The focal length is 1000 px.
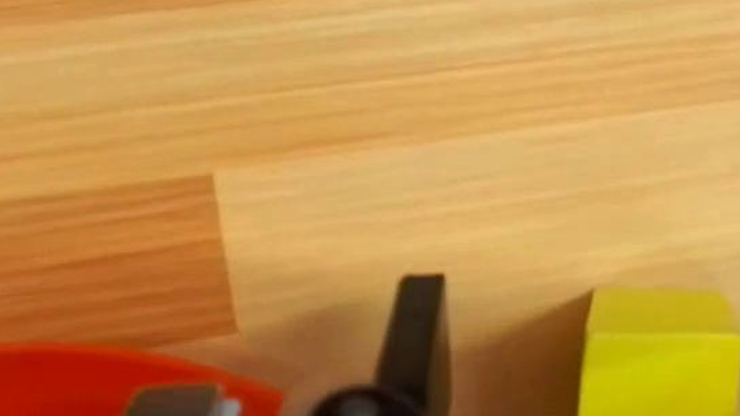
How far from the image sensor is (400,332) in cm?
13.6

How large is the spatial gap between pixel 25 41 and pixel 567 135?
0.320 feet

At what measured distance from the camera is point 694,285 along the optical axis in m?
0.195

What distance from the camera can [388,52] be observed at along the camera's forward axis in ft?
0.618

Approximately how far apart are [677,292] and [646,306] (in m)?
0.011

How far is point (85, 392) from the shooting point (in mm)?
187

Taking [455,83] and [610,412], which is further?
[455,83]

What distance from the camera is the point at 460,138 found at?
0.625 ft

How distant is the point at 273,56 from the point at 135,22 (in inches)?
0.94

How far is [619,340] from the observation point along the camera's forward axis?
0.167 meters

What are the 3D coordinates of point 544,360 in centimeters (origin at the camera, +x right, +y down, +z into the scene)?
(3.4, 3.0, 19.6)

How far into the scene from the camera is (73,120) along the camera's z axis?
0.188m

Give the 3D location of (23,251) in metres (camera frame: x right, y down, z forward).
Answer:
(-0.060, 0.008, 0.190)

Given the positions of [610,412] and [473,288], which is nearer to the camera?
[610,412]

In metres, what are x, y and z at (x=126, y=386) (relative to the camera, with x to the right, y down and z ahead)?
(-0.041, 0.031, 0.186)

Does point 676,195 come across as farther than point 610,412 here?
Yes

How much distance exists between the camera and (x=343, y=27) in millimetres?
188

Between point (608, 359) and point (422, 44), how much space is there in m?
0.068

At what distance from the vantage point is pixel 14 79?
0.187 meters

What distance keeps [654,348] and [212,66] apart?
93 millimetres

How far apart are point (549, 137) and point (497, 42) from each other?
21mm
